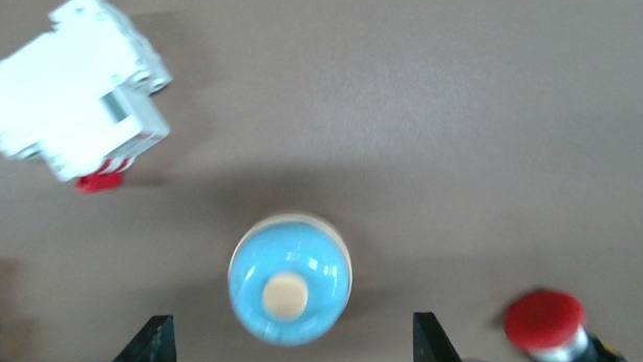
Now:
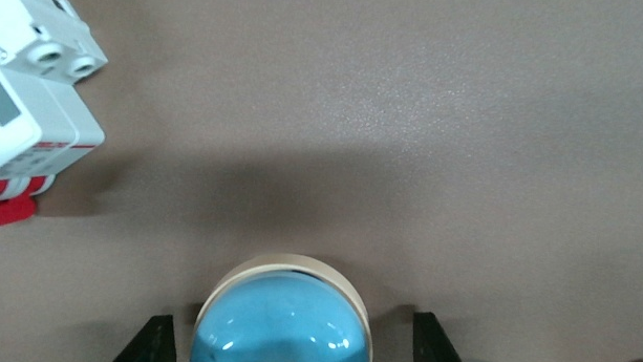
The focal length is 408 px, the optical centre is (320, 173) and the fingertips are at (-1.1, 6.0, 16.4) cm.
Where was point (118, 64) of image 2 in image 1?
[178, 81]
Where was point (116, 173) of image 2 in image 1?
[176, 156]
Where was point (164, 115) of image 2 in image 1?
[209, 117]
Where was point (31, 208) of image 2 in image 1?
[119, 179]
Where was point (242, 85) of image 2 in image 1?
[264, 96]
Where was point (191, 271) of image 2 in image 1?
[227, 224]
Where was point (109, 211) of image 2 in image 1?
[169, 183]
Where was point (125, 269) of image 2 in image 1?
[180, 225]
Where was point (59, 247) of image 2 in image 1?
[134, 209]
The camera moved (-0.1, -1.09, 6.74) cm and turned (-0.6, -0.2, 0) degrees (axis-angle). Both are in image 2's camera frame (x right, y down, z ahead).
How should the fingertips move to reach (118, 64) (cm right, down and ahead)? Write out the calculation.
Match in image 1: (178, 81)
Lens distortion: small
Corrected for the turn = (178, 81) rotated by (0.6, 0.2, 0) degrees = (179, 77)
Disparity in x = 179 - 118 = 61 px
Pixels from centre = 179 - 320 = -141 px
Depth = (focal length * move right - pixels from centre * move ahead) / disparity = (408 * (-0.1) - (-141) * 6.74) / 61 = (-40.8 - (-950.34)) / 61 = 909.54 / 61 = 14.9 cm
Right of the camera = (x - centre x) * depth / focal length = (118 - 320) * 14.9 / 408 = -7.4 cm
Down from the camera = (y - centre y) * depth / focal length = (64 - 173) * 14.9 / 408 = -4.0 cm
Offset = (right, down, depth) - fingertips = (-7.4, -4.0, 14.9) - (-1.1, 6.0, 16.4) = (-6.3, -10.0, -1.5) cm
Is that point where the fingertips would close? no
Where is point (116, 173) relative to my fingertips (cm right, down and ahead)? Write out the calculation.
Match in image 1: (176, 156)
Lens distortion: small
Corrected for the turn = (176, 156) rotated by (0.6, 0.2, 0) degrees = (178, 152)
Disparity in x = 178 - 116 = 62 px
Pixels from centre = 178 - 320 = -142 px
Depth = (focal length * move right - pixels from centre * move ahead) / disparity = (408 * (-0.1) - (-142) * 6.74) / 62 = (-40.8 - (-957.08)) / 62 = 916.28 / 62 = 14.8 cm
Right of the camera = (x - centre x) * depth / focal length = (116 - 320) * 14.8 / 408 = -7.4 cm
Down from the camera = (y - centre y) * depth / focal length = (173 - 173) * 14.8 / 408 = 0.0 cm
Offset = (right, down, depth) - fingertips = (-7.4, 0.0, 14.8) - (-1.1, 6.0, 16.4) = (-6.3, -6.0, -1.6) cm
Is that point where the fingertips would close? no
